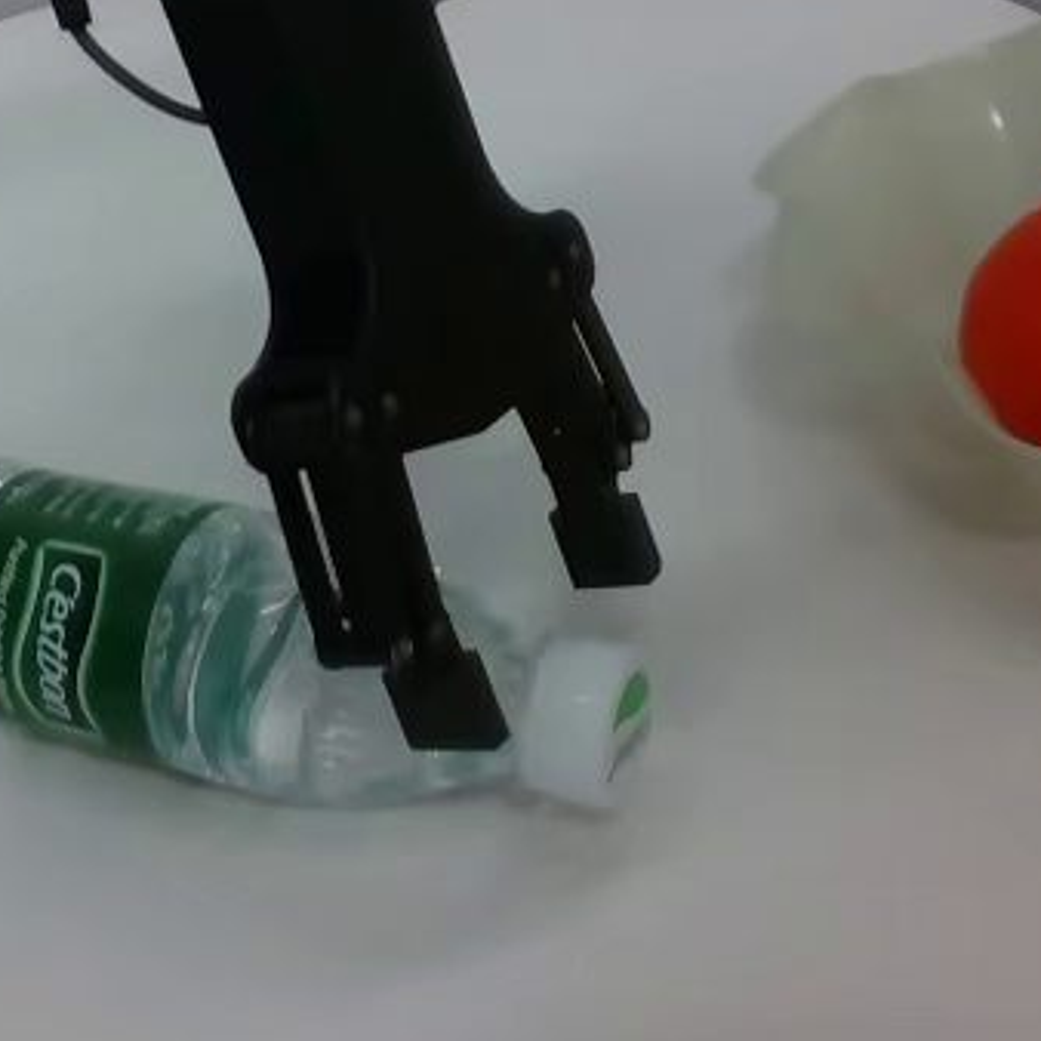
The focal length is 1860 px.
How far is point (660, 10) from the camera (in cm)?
74.5
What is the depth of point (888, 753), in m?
0.39
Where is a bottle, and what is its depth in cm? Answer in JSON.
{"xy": [109, 620], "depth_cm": 39.8}
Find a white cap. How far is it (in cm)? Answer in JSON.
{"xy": [589, 719], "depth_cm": 36.5}
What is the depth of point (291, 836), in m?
0.40
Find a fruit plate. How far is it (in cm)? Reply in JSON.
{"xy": [916, 167], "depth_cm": 52.3}
